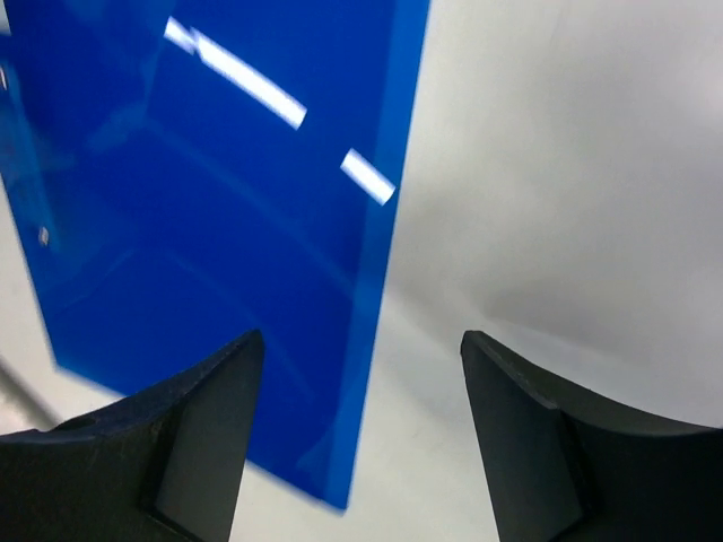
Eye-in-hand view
Judging by depth only, is the surface at (251, 131) nearer to the viewer than the surface at (101, 212)?
Yes
Compute the norm of the vector from the surface at (251, 131) to the surface at (429, 379).
The 3D distance between the surface at (251, 131) and the surface at (429, 379) comes to 123 millimeters.
Of the surface at (122, 259) and the surface at (165, 25), which lies nearer to the camera?
The nearer to the camera, of the surface at (122, 259) and the surface at (165, 25), is the surface at (165, 25).
Calculate the distance from the surface at (280, 252) to the surface at (165, 25).
As the crow flies, the surface at (280, 252) to the surface at (165, 25) is 99 millimeters.
camera to the surface at (354, 370) distance pls
The surface at (354, 370) lies at roughly 200 millimeters from the camera.
Let me know the depth of the surface at (280, 252).
The camera is separated from the surface at (280, 252) by 192 millimeters.
Q: distance between the surface at (101, 212) and the surface at (122, 259)?
The straight-line distance between the surface at (101, 212) and the surface at (122, 259) is 27 millimeters.
Find the distance between the surface at (429, 379) and the camera.
The estimated depth of the surface at (429, 379) from the camera is 184 millimeters.
